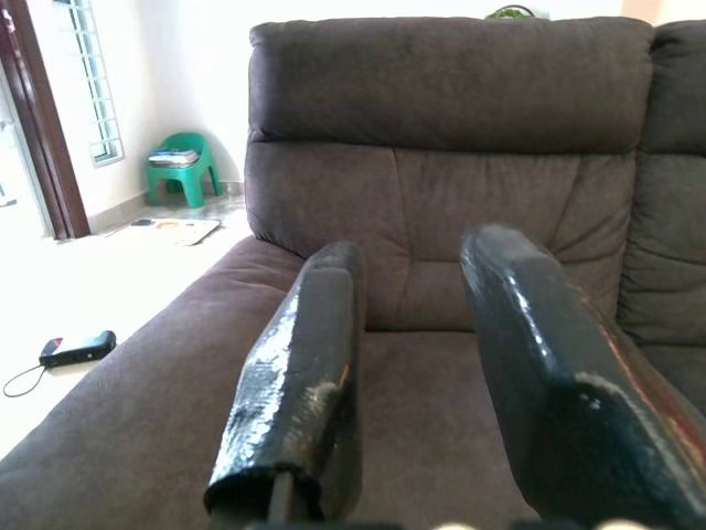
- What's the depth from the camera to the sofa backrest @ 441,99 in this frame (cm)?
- 72.9 cm
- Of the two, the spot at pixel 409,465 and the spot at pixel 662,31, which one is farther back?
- the spot at pixel 662,31
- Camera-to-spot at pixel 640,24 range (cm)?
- 73.5 cm
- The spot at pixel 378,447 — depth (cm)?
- 53.1 cm
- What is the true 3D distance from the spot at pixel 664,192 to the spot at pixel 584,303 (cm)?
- 85.7 cm
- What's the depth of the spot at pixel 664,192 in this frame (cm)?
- 75.3 cm
